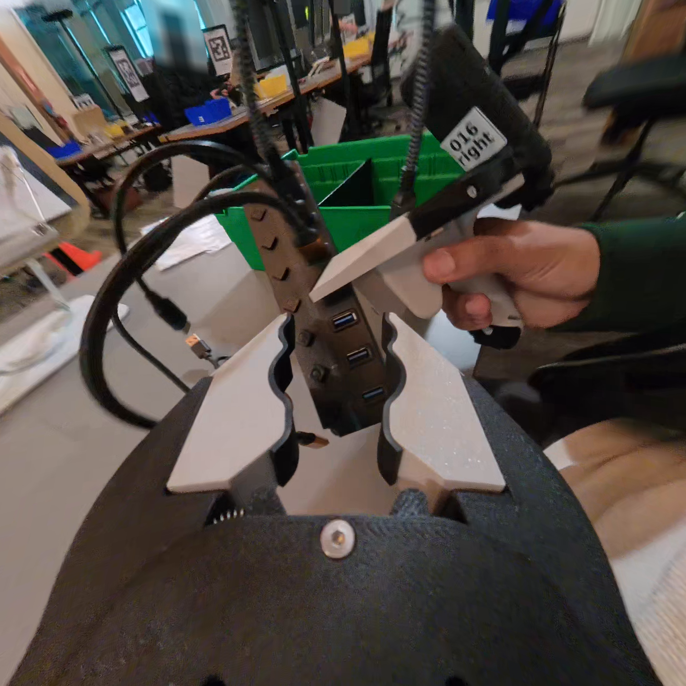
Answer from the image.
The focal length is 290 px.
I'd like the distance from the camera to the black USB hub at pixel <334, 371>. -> 16.1 cm
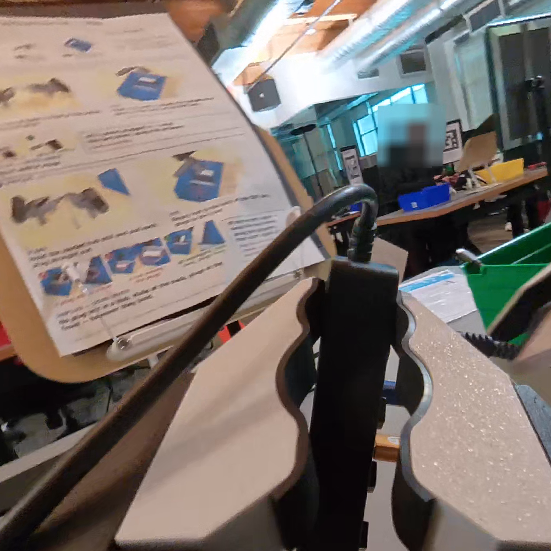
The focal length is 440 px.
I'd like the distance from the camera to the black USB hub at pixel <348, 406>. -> 12.2 cm
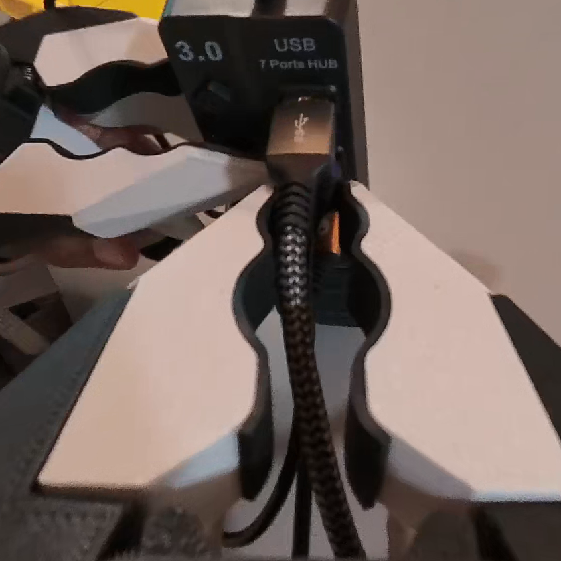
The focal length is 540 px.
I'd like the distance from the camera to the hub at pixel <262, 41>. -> 12.2 cm
